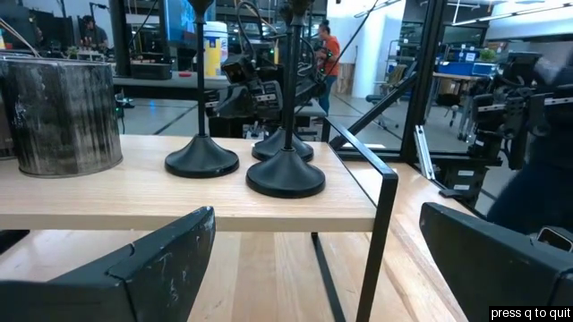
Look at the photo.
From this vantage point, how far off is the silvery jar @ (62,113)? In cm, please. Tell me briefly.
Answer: Approximately 21.6 cm.
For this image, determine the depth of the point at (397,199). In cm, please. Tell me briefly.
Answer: 57.2 cm, roughly.
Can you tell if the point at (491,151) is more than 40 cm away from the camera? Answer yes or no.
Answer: yes
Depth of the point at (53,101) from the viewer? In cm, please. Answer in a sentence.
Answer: The camera is 21.1 cm from the point at (53,101).
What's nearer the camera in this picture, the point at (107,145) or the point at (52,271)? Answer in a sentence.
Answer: It looks like the point at (107,145) is nearer.
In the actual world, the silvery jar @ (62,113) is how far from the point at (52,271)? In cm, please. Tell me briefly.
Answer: Somewhere around 22.4 cm.
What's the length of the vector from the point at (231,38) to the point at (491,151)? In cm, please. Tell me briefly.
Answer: Somewhere around 100.6 cm.
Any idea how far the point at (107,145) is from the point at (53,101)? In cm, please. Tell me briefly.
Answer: Straight line: 5.1 cm.
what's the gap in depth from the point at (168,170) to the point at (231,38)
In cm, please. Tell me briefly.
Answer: Approximately 92.6 cm.
